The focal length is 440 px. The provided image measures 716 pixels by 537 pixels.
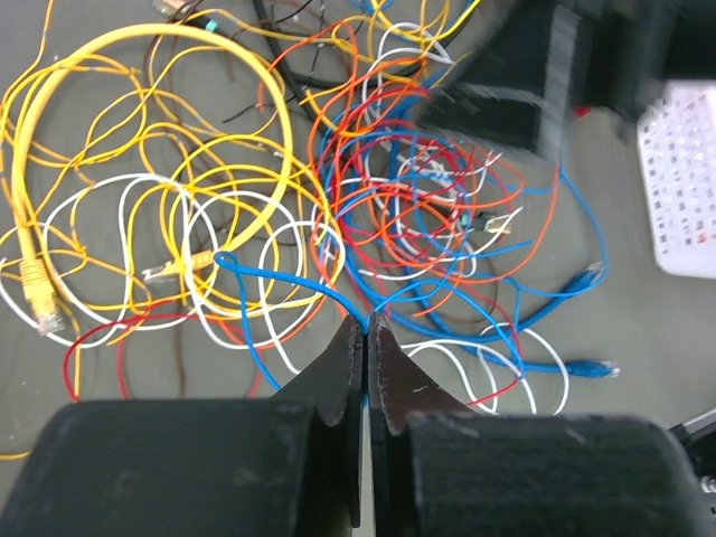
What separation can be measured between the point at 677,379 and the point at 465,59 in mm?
360

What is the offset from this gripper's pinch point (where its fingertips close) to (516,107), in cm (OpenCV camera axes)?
(6.5, -8.9, 3.9)

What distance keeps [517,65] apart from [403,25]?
215mm

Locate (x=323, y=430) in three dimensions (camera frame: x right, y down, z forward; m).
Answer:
(-0.004, 0.015, 0.042)

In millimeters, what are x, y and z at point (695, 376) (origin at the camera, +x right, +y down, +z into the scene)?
(303, 98, 395)

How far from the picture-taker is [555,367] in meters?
0.347

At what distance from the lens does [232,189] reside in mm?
297

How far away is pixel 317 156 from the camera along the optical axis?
1.046 feet

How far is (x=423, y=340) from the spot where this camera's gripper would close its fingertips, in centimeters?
18.0

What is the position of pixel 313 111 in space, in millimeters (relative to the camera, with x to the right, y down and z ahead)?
(-37, -116, 321)

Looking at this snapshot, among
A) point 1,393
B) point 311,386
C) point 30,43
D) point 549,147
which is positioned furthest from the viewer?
point 30,43

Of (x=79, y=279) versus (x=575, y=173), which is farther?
(x=575, y=173)

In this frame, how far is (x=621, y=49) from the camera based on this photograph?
17.5 centimetres

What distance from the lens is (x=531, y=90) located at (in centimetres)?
18.1

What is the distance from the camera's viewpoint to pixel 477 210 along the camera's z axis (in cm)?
35.6

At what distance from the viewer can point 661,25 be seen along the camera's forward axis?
0.540 feet

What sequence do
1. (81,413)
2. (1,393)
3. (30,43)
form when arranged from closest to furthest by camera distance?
(81,413)
(1,393)
(30,43)

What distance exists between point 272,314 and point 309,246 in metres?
0.053

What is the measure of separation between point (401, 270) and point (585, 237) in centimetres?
18.1

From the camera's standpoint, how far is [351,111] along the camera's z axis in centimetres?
33.4

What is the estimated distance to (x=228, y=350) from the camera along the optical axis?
0.280 meters

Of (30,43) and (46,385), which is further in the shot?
(30,43)

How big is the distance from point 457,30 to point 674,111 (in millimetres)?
197

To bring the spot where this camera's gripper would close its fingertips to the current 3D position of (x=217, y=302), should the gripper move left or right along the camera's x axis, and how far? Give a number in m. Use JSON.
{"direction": "left", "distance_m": 0.095}

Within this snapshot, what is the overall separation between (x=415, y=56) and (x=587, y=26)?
21.2cm

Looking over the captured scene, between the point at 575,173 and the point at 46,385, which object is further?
the point at 575,173

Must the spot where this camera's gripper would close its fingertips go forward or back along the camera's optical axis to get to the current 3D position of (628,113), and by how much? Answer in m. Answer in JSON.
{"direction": "forward", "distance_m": 0.031}
